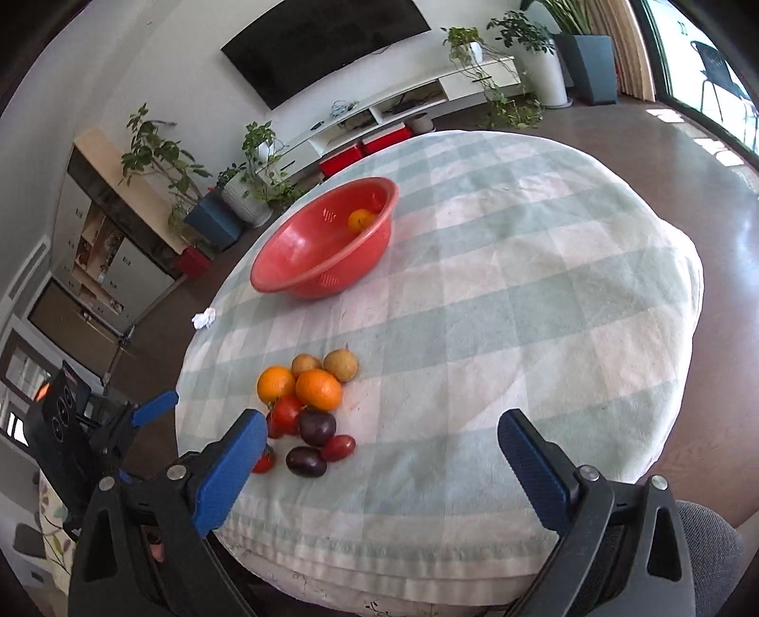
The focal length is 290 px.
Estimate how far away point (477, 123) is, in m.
1.513
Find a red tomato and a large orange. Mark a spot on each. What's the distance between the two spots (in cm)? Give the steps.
Red tomato: at (341, 446), depth: about 19.2 cm
Large orange: at (317, 388), depth: about 21.2 cm
Difference across the image: about 4.3 cm
Depth difference = 21.2 - 19.2 = 2.0 cm
Distance = sqrt(difference across the image^2 + depth difference^2) = sqrt(4.3^2 + 2.0^2) = 4.7 cm
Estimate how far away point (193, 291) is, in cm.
240.1
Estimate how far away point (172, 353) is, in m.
1.897
